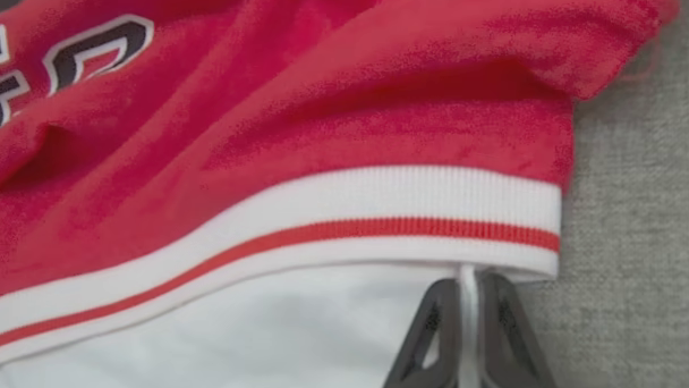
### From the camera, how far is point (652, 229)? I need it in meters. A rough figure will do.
Its depth is about 0.09m.

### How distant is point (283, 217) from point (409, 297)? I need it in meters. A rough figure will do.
About 0.03m, straight-line.

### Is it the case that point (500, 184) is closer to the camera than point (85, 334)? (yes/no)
Yes

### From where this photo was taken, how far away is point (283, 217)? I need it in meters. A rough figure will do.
0.11m or so.

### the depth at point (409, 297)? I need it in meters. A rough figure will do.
Point (409, 297) sits about 0.10m away.

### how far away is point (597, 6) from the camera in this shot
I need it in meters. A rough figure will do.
The camera is 0.08m from point (597, 6).

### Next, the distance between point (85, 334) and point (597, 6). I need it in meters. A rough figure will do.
Estimated: 0.13m.

